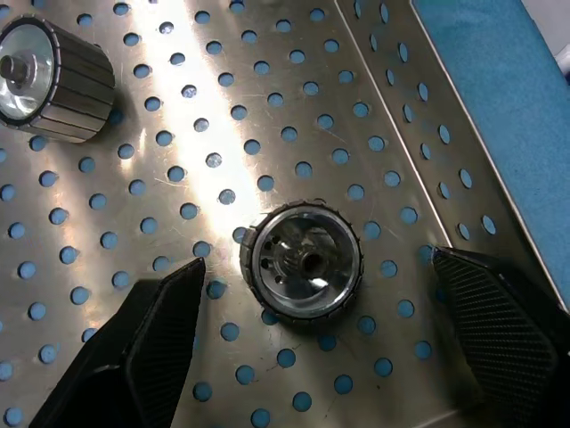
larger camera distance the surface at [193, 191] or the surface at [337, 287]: The surface at [193, 191]
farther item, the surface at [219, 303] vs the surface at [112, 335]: The surface at [219, 303]
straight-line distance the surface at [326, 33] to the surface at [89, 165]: 9.7 cm
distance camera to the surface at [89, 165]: 12.1 cm
